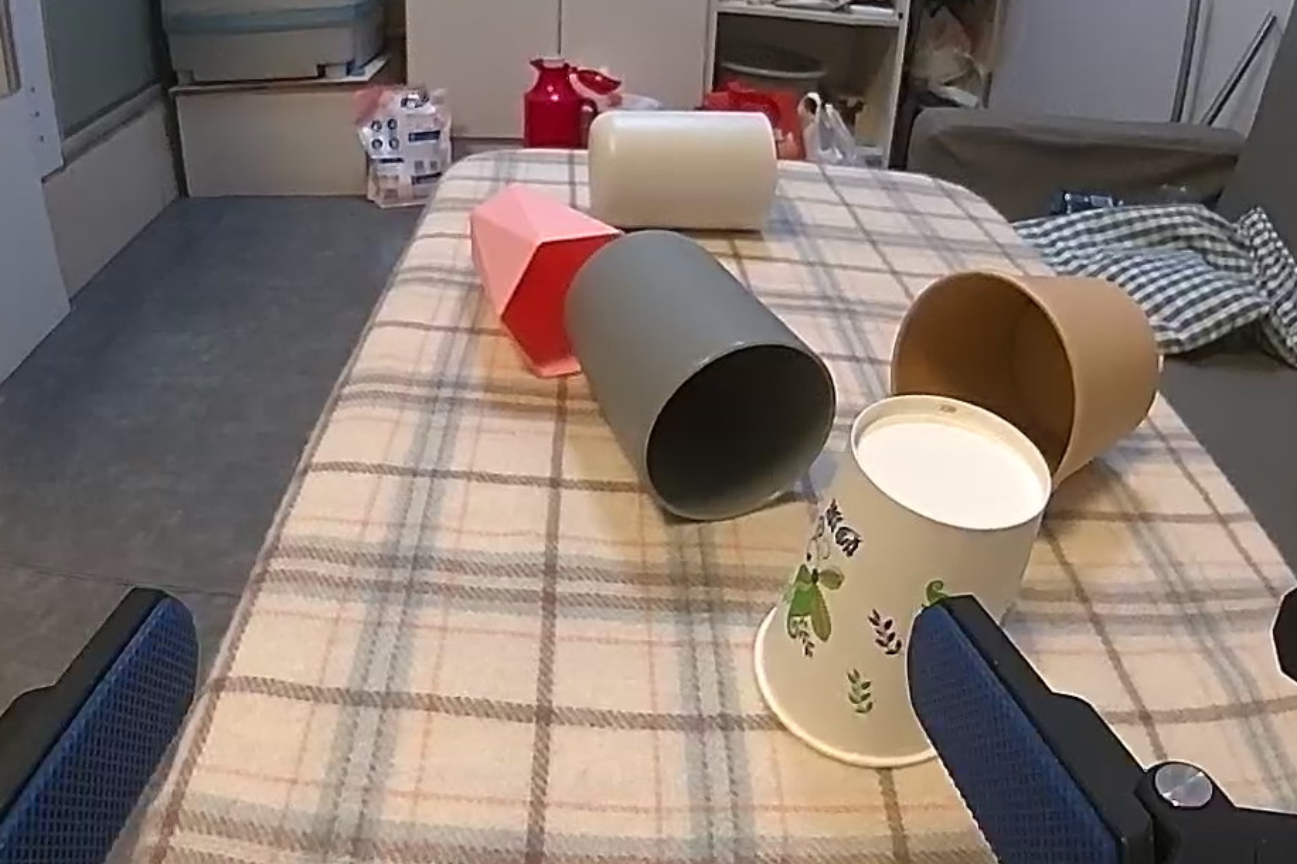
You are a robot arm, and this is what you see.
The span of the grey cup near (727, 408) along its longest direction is 11.0 cm.
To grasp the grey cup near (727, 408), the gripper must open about 6.6 cm.
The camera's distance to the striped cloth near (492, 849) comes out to 18.6 cm.
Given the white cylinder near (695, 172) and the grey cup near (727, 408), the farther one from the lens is the white cylinder.
